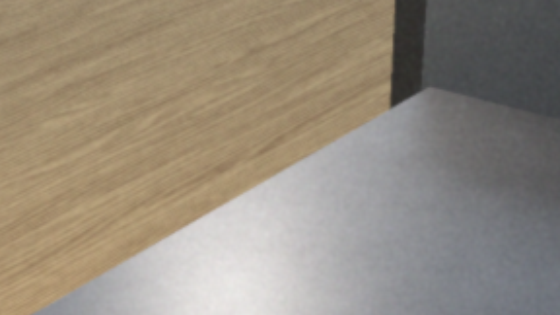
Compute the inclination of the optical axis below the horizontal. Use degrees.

25 deg.

